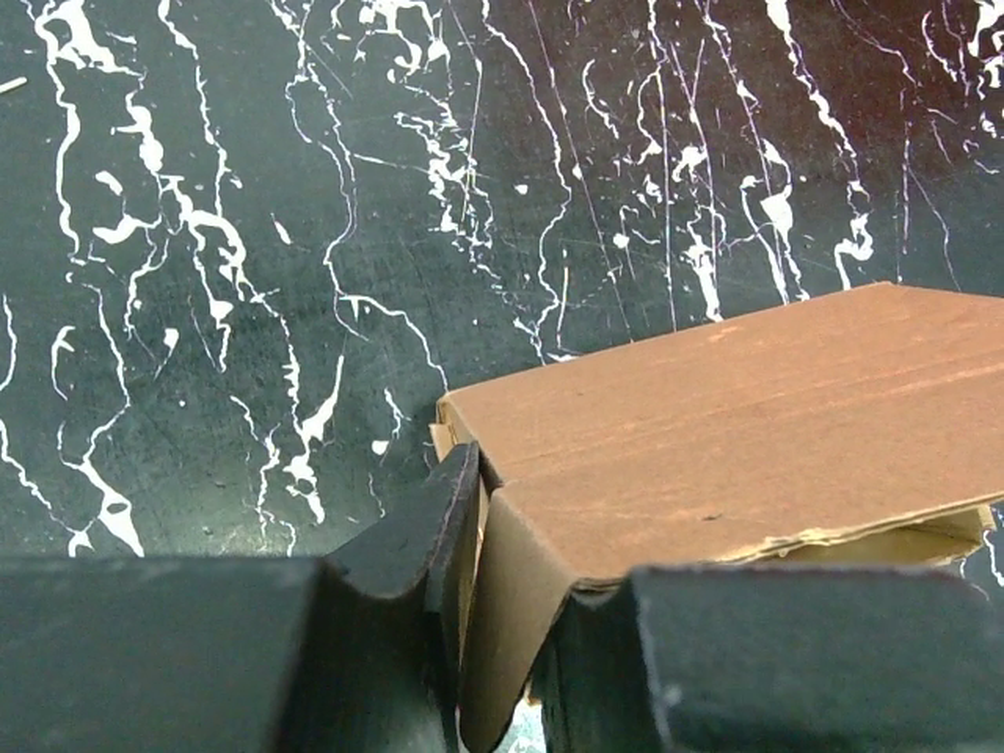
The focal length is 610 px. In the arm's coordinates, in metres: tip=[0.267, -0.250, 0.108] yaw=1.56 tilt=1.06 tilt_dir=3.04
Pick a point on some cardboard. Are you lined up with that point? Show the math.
Cardboard: at (827, 427)
Where the gripper would land if lowered vertically: (496, 461)
Offset right in the image: about 0.066 m
Offset up in the image: about 0.007 m
Image right, in the arm's axes = (cos(yaw), sin(yaw)) = (cos(1.56), sin(1.56)) = (0.011, 1.000)
Image up, in the arm's axes = (-sin(yaw), cos(yaw)) = (-1.000, 0.011)
Move = offset right * image right + offset up * image up = 0.066 * (0.011, 1.000) + 0.007 * (-1.000, 0.011) = (-0.006, 0.066) m
Target = tip + move = (0.267, -0.250) + (-0.006, 0.066) = (0.261, -0.184) m
Length of the move = sqrt((-0.006)^2 + 0.066^2) = 0.066 m
Lined up (within 0.02 m)? 0.066 >= 0.02, so no
